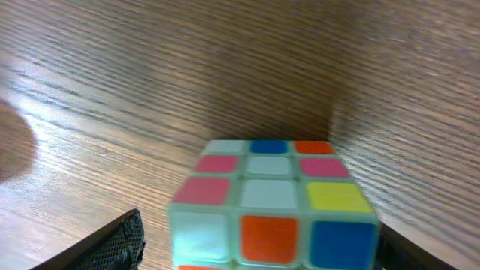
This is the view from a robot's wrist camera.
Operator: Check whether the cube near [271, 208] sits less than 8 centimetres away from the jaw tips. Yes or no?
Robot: Yes
